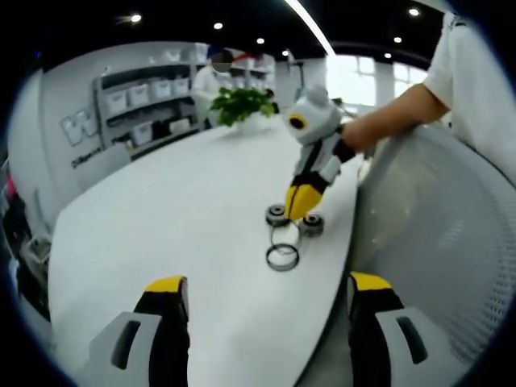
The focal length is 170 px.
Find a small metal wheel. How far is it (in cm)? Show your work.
Location: (275, 214)
Edge pixels: (272, 206), (280, 226)
Size in pixels = sqrt((280 - 272)**2 + (226 - 206)**2) = 22 px
True size ~ 3.7 cm
Distance from the camera = focal length * true size / size in pixels = 170 * 3.7 / 22 = 28.6 cm
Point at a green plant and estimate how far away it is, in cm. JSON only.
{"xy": [237, 104], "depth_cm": 79.7}
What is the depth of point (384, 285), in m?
0.074
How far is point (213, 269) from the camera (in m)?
0.215
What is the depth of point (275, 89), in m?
4.397
